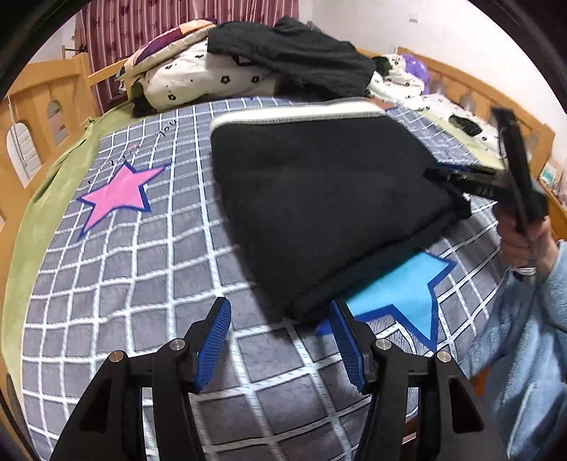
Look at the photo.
**Question:** Can you tell me whether the spot at pixel x=299, y=260 or the spot at pixel x=361, y=344 is closer to the camera? Tell me briefly.
**Answer:** The spot at pixel x=361, y=344 is closer.

**Question:** Can you tell me whether the spot at pixel x=303, y=171 or the spot at pixel x=379, y=373 is closer to the camera? Tell me briefly.
**Answer:** The spot at pixel x=379, y=373 is closer.

**Question:** Can you tell me whether the spot at pixel x=409, y=300 or the spot at pixel x=262, y=363 is closer to the camera? Tell me briefly.
**Answer:** The spot at pixel x=262, y=363 is closer.

